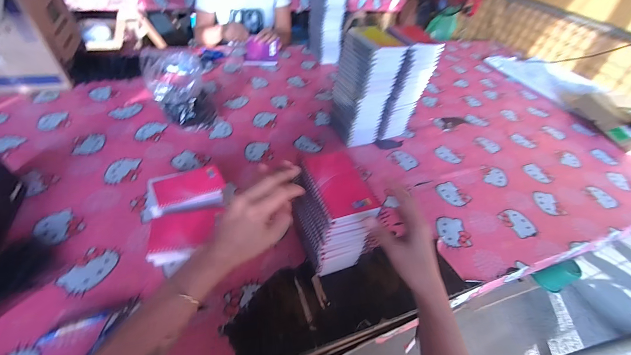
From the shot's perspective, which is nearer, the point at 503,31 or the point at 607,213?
the point at 607,213

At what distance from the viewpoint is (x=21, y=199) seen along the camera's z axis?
556mm

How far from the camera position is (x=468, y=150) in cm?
84.9

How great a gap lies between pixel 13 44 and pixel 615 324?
2871mm

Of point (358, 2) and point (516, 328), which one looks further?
point (358, 2)

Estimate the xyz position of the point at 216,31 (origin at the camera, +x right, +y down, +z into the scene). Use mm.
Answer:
(-433, -641, 1192)

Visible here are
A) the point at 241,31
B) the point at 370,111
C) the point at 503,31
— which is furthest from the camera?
the point at 503,31

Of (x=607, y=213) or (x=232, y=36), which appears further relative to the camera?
(x=232, y=36)

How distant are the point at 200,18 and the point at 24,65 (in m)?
0.694

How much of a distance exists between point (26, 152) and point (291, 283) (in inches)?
28.61

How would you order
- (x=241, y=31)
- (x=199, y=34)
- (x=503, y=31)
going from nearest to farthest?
(x=241, y=31), (x=199, y=34), (x=503, y=31)

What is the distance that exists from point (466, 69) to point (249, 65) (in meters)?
1.042

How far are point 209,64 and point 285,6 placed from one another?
522mm

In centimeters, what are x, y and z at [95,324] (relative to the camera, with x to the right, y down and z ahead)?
(-33.6, 22.5, 41.5)

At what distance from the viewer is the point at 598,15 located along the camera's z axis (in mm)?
1398

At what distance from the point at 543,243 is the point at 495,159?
300 mm

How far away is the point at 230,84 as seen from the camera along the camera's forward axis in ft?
3.328

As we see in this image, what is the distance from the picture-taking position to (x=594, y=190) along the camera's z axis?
31.18 inches

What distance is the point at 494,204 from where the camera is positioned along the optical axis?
0.703 metres

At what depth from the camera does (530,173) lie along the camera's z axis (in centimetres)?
80.6

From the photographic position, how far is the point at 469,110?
106.4cm

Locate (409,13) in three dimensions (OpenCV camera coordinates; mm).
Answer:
(848, -1472, 2433)

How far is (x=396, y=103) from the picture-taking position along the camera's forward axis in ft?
2.499
